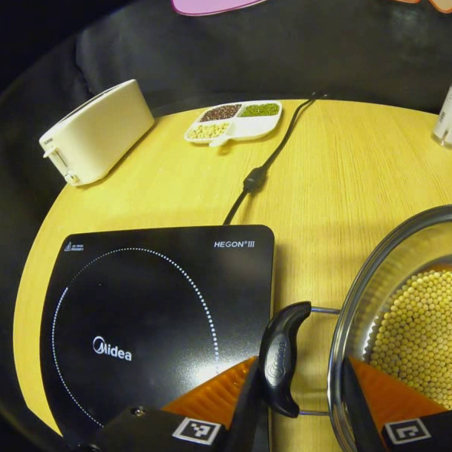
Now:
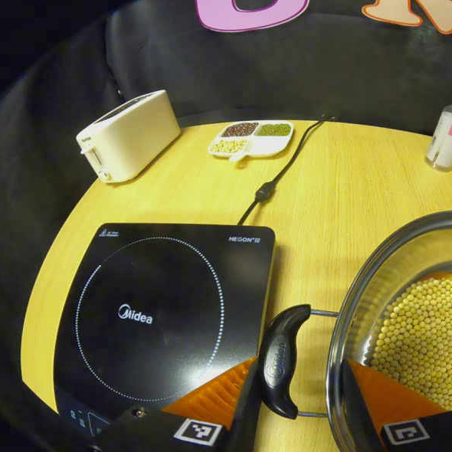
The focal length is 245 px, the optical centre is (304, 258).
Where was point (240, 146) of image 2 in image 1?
[221, 130]
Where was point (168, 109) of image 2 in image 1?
[140, 100]
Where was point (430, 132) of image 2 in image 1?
[435, 109]
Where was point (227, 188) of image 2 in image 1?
[209, 179]
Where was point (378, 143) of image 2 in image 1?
[378, 120]
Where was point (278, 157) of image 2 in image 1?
[267, 139]
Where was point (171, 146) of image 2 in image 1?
[143, 139]
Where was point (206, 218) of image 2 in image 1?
[186, 217]
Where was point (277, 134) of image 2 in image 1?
[264, 114]
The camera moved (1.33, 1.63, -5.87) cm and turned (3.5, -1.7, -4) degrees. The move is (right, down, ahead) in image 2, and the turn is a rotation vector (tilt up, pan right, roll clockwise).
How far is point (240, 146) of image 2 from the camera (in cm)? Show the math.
Same point in image 1: (221, 130)
Lens distortion: too large to triangulate
Depth ≈ 41.1 cm
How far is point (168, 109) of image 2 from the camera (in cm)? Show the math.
Same point in image 1: (140, 100)
Lens distortion: too large to triangulate
Depth ≈ 39.9 cm
